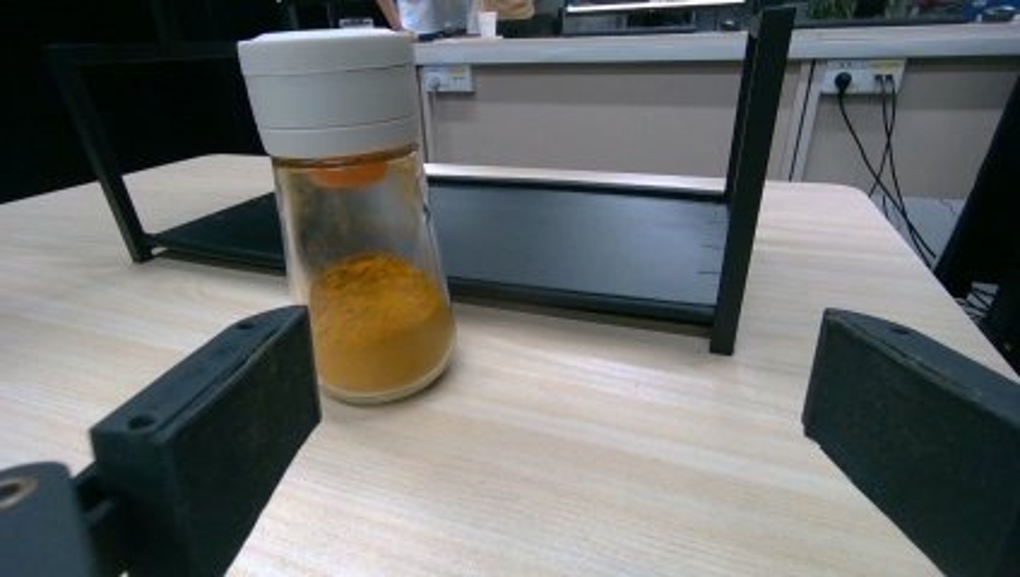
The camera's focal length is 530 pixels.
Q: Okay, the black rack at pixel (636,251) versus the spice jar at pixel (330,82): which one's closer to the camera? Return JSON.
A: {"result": "spice jar"}
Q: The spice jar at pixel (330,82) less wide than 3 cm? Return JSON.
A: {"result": false}
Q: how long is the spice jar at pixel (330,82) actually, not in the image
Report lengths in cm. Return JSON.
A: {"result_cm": 16.3}
